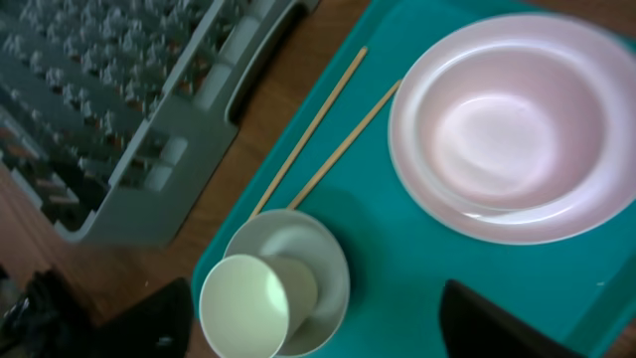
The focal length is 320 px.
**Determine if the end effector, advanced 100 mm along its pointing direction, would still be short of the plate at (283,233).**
yes

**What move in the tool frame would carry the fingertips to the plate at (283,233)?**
left by 32 mm, down by 106 mm, forward by 189 mm

